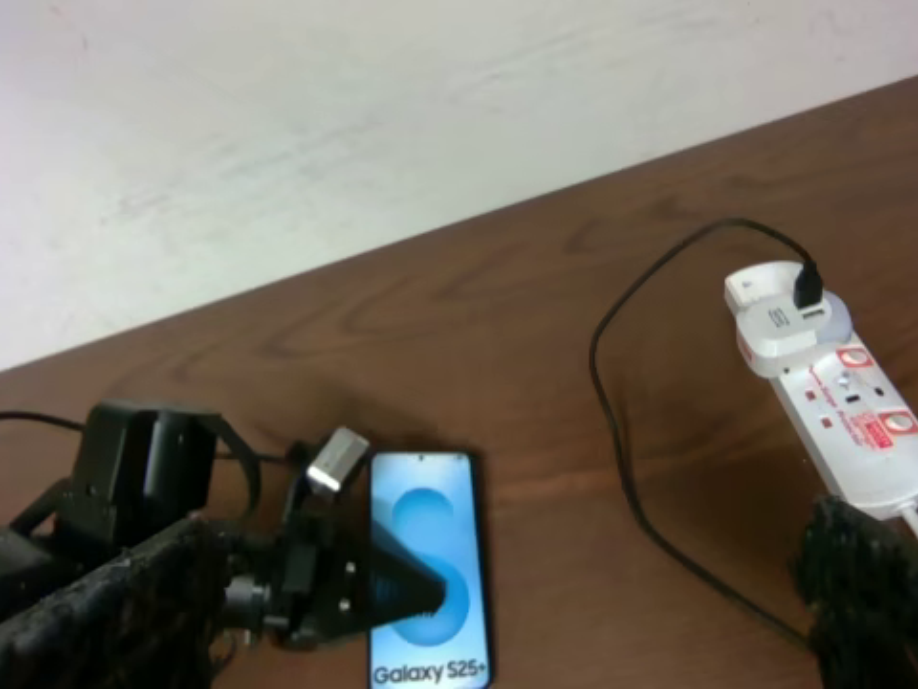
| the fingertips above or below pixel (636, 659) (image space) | above |
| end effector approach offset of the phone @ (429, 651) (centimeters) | 20.4 |
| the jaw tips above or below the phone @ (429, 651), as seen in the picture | above |
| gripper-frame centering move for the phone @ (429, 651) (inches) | left by 1.7 / down by 10.7 |
